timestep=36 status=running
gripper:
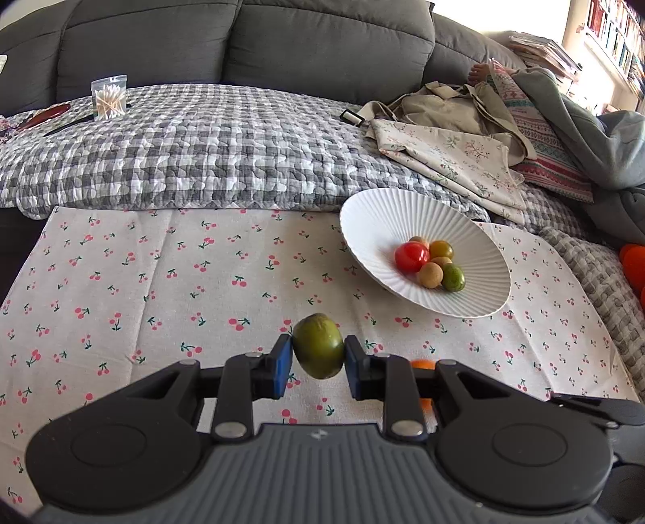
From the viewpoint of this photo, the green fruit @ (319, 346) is 14.1 centimeters away.
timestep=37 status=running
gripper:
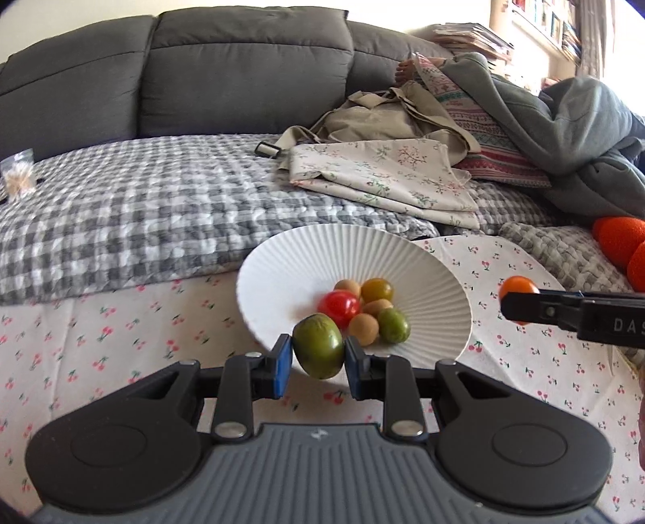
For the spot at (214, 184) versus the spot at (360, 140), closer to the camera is the spot at (214, 184).
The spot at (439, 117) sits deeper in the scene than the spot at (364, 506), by 53.0 centimeters.
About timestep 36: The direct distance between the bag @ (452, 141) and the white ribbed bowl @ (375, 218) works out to 35.3 centimeters.
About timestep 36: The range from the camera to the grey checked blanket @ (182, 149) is 33.6 centimeters.
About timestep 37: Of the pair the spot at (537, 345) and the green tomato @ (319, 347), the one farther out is the spot at (537, 345).
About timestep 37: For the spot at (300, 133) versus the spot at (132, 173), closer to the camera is the spot at (132, 173).
